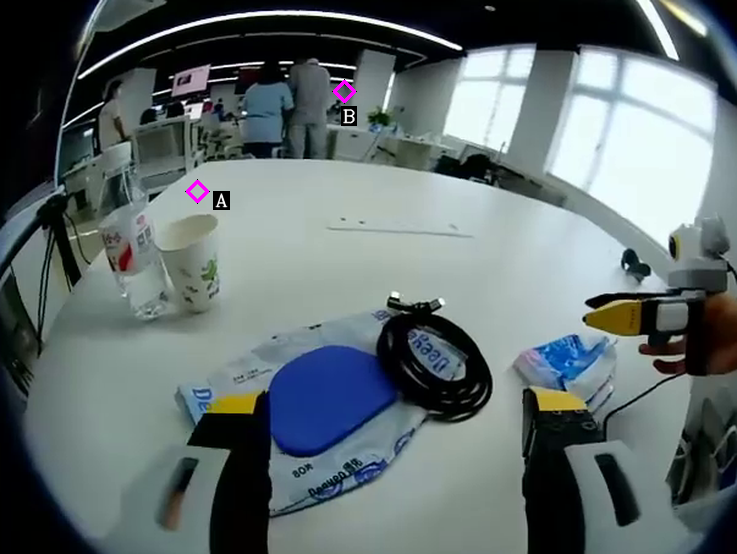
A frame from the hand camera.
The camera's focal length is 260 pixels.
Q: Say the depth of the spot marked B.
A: ~185.8 in.
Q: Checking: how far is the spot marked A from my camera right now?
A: ~20.1 in.
